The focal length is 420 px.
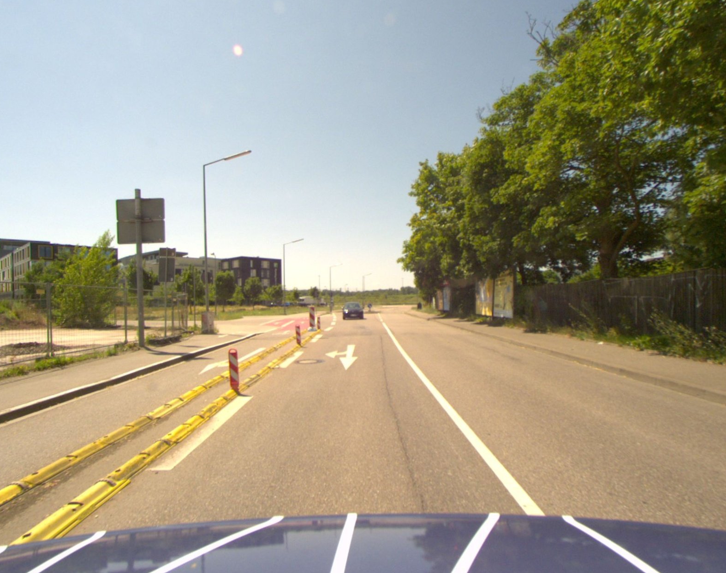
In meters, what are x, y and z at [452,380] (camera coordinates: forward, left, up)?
(8.63, -1.83, -1.95)

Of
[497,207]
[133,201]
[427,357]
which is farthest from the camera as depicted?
[497,207]

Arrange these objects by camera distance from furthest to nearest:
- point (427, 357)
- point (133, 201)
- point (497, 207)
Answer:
point (497, 207), point (133, 201), point (427, 357)

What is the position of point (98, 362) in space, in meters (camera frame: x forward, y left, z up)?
(11.24, 7.28, -2.10)

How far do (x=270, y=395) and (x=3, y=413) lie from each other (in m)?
4.07

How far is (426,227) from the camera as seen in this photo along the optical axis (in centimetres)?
2945

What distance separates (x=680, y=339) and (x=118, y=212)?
1606 cm

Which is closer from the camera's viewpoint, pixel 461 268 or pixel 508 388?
pixel 508 388

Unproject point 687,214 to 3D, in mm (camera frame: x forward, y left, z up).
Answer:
(9093, -6821, 1489)

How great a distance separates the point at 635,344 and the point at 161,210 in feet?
47.9

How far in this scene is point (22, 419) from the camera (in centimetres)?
605

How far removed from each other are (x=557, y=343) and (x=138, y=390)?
12416mm

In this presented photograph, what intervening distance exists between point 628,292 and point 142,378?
13322 mm

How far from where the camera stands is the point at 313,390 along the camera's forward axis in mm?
7734

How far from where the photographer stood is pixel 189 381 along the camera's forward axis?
919cm

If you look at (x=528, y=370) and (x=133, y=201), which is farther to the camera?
(x=133, y=201)

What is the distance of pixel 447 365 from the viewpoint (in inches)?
409

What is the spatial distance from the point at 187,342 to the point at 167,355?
4092mm

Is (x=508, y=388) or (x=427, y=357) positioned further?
(x=427, y=357)

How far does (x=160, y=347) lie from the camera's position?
14127 millimetres

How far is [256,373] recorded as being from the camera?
32.4ft

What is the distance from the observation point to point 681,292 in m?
10.4

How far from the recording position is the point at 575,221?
44.8 feet
